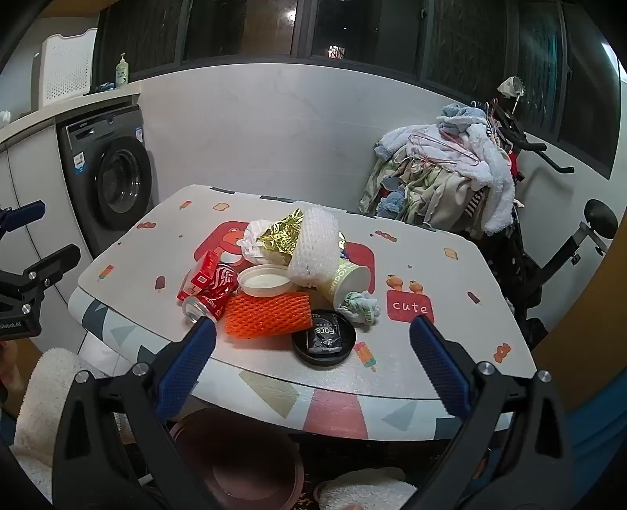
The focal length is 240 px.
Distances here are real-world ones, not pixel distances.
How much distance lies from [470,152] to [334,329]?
3.087 ft

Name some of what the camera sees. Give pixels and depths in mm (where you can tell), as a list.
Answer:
- round brown plastic bin (235, 463)
- black lid (325, 361): 306 mm
- patterned table (457, 310): 416 mm

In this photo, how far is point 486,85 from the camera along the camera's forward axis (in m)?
1.125

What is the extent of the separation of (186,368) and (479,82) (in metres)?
2.096

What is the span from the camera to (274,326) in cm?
31.6

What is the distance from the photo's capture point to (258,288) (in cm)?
33.5

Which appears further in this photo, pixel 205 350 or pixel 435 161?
pixel 435 161

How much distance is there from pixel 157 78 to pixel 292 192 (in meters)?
1.107

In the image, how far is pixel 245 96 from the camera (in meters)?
1.032

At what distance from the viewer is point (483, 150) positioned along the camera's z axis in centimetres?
73.6

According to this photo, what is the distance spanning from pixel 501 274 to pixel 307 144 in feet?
4.015

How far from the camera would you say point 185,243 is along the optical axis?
0.503 metres

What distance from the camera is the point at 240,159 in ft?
4.074

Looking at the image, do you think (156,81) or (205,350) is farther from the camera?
(156,81)

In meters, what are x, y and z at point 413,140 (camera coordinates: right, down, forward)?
(0.482, -0.536, 1.013)

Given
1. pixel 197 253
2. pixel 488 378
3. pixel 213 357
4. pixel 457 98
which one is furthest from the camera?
pixel 457 98

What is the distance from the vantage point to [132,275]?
39.8 centimetres

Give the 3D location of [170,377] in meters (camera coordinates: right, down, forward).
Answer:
(-0.051, 0.045, 0.066)
